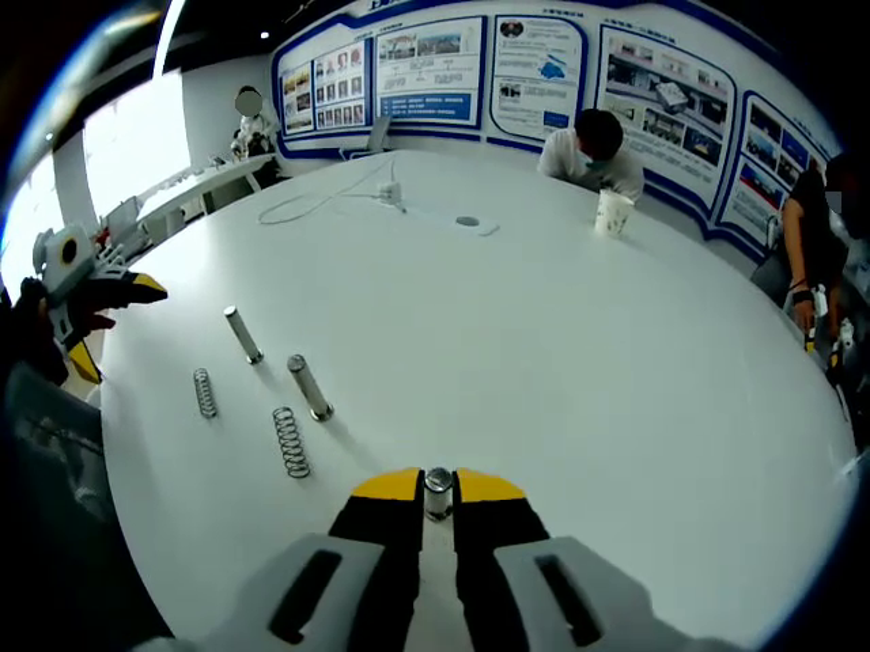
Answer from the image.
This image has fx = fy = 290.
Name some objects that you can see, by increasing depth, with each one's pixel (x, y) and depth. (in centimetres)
metal spring: [297, 465], 16.0 cm
metal spring: [201, 383], 19.5 cm
white paper cup: [613, 209], 42.1 cm
white power strip: [390, 193], 47.1 cm

